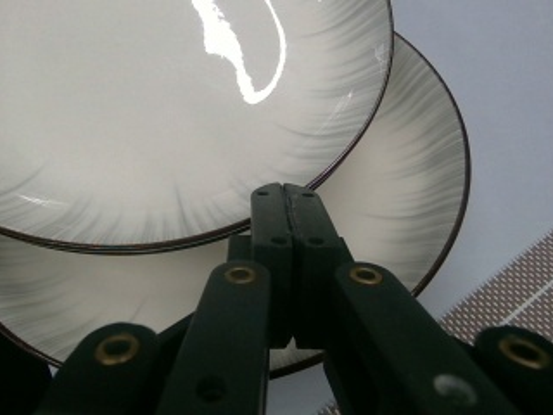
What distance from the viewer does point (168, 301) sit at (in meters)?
0.128

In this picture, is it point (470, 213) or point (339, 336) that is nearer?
point (339, 336)

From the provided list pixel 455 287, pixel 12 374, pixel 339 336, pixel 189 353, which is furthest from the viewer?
pixel 12 374

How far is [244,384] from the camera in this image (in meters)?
0.047

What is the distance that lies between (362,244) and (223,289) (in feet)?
0.259

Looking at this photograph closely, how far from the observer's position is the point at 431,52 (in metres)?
0.208

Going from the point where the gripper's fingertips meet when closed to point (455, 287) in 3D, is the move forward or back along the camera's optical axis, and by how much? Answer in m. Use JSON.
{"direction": "forward", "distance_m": 0.026}

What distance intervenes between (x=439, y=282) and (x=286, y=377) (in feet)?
0.213

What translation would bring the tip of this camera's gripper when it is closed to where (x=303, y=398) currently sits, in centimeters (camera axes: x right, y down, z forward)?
(0.7, 5.3, 0.4)

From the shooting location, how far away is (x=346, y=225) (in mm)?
146

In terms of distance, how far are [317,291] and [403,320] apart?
2.2cm

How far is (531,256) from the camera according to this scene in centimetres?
14.5

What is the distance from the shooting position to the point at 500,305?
13.5 cm

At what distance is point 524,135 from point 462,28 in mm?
81

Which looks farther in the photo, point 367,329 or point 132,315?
point 132,315

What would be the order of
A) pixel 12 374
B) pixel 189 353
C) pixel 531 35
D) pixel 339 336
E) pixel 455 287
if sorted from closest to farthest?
pixel 189 353
pixel 339 336
pixel 455 287
pixel 12 374
pixel 531 35

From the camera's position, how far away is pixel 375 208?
0.148 m

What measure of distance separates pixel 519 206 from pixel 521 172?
0.018 metres

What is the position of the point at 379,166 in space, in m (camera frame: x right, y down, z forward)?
(0.042, -0.017, 0.159)

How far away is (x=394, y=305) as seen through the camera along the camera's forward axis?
2.50 inches

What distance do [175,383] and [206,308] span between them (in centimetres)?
1.6

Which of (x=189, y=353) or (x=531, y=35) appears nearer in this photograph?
(x=189, y=353)

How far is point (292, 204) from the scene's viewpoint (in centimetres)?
9.6

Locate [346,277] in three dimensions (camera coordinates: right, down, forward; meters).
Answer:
(0.013, 0.013, 0.071)

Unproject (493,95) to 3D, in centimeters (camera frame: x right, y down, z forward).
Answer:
(10.6, -5.5, 19.1)

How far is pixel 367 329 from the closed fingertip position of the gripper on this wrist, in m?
0.058

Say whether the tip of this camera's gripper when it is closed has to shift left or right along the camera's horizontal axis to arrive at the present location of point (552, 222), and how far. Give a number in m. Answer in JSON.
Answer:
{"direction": "right", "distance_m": 0.106}
